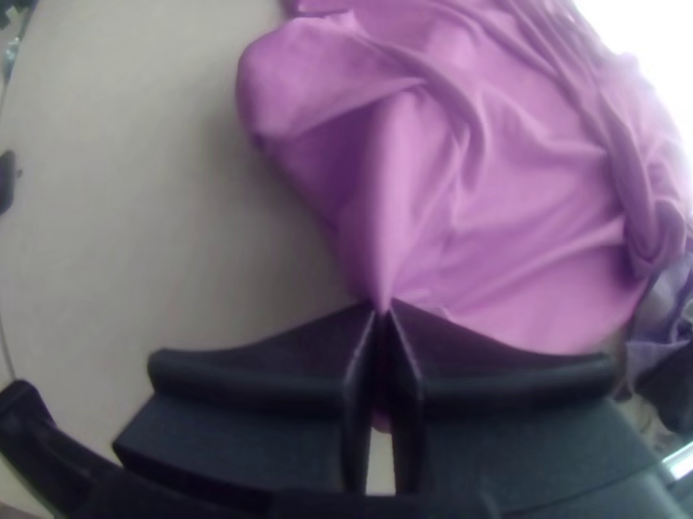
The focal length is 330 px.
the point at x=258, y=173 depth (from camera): 16.2 centimeters
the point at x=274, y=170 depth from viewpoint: 16.3 centimeters
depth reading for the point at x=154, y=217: 15.3 centimeters
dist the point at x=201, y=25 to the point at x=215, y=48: 2.9 centimeters
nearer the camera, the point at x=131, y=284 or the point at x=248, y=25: the point at x=131, y=284
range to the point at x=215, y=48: 16.6 centimeters
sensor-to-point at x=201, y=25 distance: 16.7 centimeters
